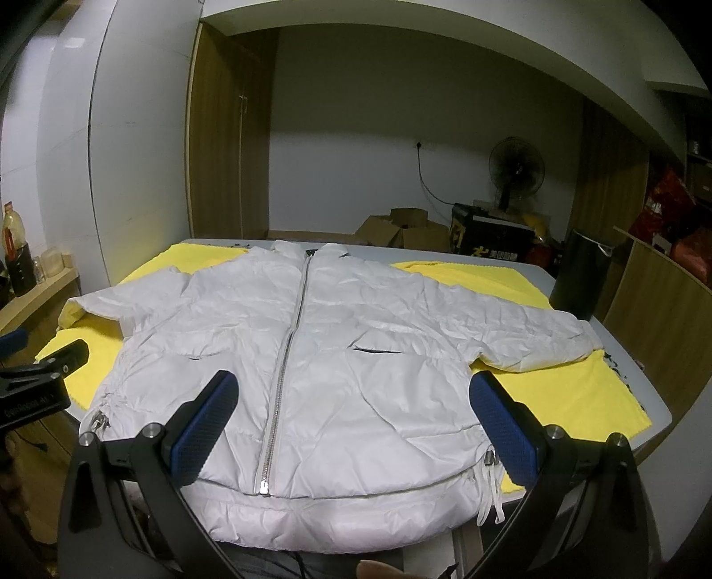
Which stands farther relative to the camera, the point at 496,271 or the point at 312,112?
the point at 312,112

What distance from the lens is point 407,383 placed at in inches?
12.89

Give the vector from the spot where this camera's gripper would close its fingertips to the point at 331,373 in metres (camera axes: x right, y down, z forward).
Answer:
(-0.029, 0.066, 0.218)

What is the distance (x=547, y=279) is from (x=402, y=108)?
1.595m

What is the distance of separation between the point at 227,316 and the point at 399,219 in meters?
1.563

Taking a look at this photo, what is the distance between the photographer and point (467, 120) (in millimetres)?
1635

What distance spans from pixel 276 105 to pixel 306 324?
194.8 centimetres

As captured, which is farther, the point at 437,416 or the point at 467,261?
the point at 467,261

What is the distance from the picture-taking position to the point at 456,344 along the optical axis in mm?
427

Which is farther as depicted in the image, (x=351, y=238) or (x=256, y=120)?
(x=351, y=238)

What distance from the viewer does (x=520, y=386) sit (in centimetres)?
37.4

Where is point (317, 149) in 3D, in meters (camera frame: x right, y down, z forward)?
(-0.265, -1.076, 1.823)

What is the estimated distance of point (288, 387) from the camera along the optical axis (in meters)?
0.337

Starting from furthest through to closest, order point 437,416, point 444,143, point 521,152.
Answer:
point 444,143, point 521,152, point 437,416

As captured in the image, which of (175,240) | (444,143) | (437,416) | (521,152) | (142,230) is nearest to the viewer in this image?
(437,416)

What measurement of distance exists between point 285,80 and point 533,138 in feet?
6.615

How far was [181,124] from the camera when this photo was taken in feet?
2.507

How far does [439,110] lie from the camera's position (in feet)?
5.333

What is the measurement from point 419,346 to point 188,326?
401mm

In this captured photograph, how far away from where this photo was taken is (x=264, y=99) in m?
1.504

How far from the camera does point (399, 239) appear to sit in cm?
158.6

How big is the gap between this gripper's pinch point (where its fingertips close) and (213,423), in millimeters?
72

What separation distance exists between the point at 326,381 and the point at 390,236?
4.388 feet

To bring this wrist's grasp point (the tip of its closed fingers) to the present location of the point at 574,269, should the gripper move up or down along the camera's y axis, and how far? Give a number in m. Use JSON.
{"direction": "up", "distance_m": 0.102}

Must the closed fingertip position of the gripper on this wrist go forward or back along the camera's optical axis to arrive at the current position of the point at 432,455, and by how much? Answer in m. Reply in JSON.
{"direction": "forward", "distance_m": 0.111}

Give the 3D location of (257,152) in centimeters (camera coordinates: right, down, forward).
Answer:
(-64.8, -97.0, 160.2)

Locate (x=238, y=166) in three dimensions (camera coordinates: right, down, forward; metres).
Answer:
(-0.668, -0.749, 1.373)
